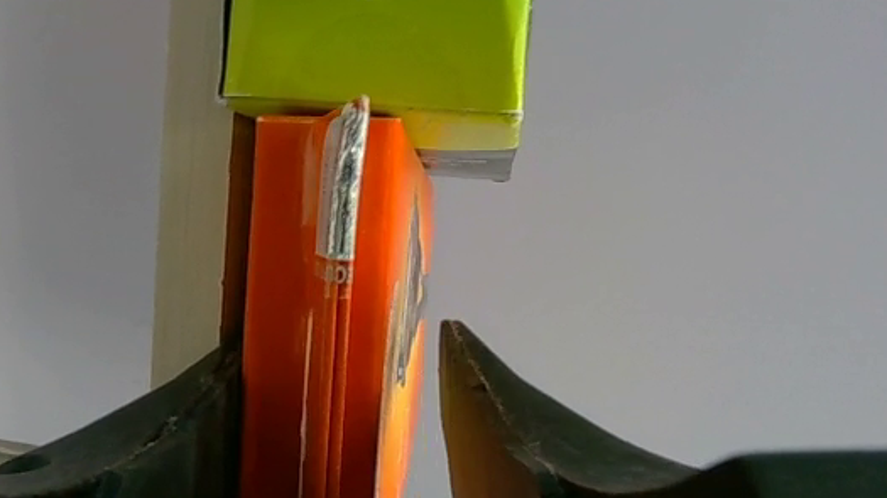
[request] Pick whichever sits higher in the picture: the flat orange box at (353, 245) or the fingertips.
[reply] the flat orange box at (353, 245)
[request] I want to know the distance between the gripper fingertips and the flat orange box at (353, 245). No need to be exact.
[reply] 0.05 m
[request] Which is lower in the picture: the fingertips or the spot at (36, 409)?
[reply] the spot at (36, 409)
